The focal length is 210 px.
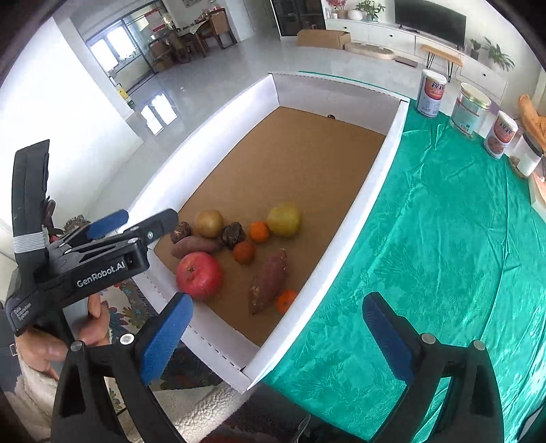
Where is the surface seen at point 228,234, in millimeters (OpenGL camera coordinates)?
(-67, -2, -294)

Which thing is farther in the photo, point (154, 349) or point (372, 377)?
point (372, 377)

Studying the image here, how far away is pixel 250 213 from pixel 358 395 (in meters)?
0.308

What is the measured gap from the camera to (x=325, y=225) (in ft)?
0.956

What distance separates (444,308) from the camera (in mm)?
208

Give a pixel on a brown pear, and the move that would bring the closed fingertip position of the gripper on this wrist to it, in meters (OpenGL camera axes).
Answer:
[209, 222], offset (-0.099, 0.053, -0.166)

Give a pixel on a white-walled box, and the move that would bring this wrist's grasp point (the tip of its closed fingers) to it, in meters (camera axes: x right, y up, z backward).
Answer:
(372, 191), offset (0.098, 0.081, -0.069)

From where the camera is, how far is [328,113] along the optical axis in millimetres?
389

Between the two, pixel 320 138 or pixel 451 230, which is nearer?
pixel 451 230

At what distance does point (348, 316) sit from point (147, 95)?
3.992 meters

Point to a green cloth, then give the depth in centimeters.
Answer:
(443,239), 24.6 centimeters

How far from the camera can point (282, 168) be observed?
1.147ft

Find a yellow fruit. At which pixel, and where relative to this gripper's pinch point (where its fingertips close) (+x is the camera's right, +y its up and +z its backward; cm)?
(283,219), offset (0.9, 5.6, -14.7)

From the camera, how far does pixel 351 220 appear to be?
0.190 metres

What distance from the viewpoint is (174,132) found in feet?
5.170

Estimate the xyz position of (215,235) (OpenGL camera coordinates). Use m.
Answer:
(-0.090, -0.003, -0.304)

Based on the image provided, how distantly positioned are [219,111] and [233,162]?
10.4 centimetres

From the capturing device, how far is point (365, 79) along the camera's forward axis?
1.356 m

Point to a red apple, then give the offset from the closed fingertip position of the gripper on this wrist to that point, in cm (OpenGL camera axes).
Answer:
[200,275], offset (-9.5, -1.6, -11.8)

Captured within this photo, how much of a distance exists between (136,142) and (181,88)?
131.0cm

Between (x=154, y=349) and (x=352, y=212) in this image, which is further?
(x=352, y=212)

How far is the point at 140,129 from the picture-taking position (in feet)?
5.995
